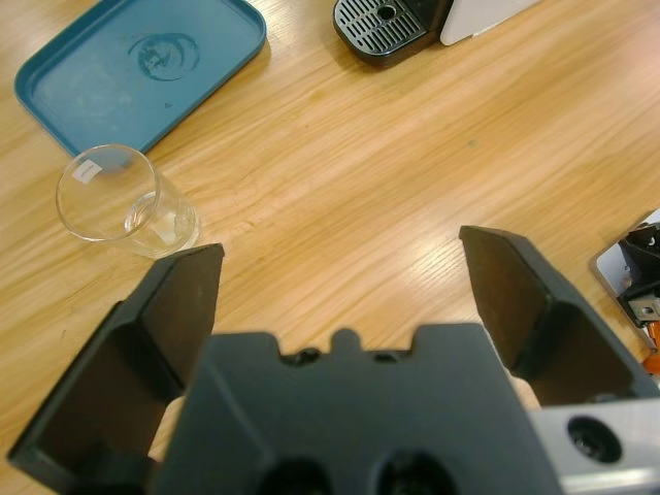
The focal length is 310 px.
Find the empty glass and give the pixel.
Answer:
(126, 201)

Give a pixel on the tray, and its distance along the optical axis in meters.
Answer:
[103, 72], 0.313 meters

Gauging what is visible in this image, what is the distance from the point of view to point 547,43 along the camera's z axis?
1.137ft

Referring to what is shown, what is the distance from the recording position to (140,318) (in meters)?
0.072

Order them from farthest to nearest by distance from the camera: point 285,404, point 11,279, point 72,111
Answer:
1. point 72,111
2. point 11,279
3. point 285,404

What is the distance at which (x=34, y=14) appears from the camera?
0.322 m

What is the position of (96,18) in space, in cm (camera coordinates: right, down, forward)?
(-26.1, -27.0, 31.8)

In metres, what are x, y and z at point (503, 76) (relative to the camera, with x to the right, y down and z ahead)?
(0.185, -0.211, 0.337)

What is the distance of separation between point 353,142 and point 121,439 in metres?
0.307

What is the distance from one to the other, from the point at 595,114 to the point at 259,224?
0.387m

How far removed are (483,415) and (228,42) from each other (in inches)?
16.01

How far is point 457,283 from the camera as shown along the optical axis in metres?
0.299

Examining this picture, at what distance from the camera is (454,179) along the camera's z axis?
0.316m

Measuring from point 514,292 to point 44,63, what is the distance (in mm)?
475

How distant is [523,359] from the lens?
0.082 metres

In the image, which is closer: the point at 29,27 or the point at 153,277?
the point at 153,277

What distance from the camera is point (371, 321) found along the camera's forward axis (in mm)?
290

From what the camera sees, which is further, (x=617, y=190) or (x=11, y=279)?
(x=617, y=190)

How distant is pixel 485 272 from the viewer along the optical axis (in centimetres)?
10.3
